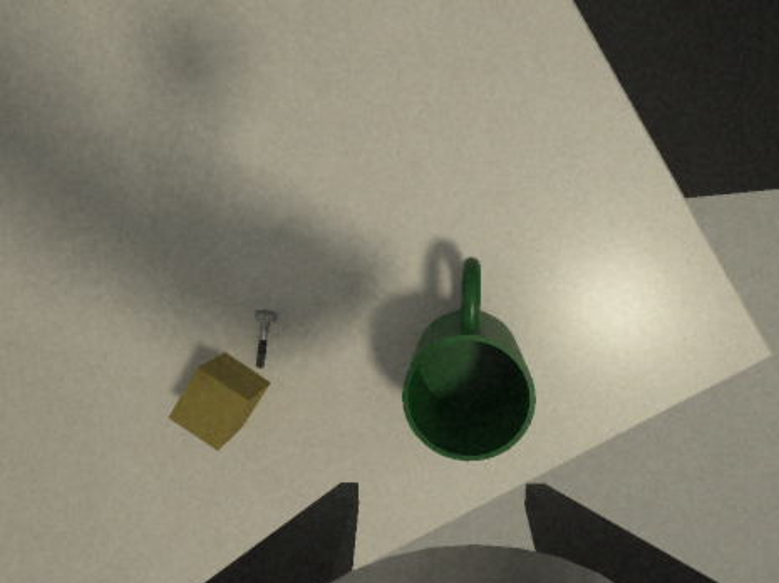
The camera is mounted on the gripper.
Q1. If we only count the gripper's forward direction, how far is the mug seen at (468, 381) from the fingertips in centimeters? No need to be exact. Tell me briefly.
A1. Roughly 19 cm.

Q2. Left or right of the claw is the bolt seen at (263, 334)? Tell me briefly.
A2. left

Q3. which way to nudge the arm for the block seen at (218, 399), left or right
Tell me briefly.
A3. Left.

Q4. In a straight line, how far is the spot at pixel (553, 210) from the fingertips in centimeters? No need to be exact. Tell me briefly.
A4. Looks like 22 cm.

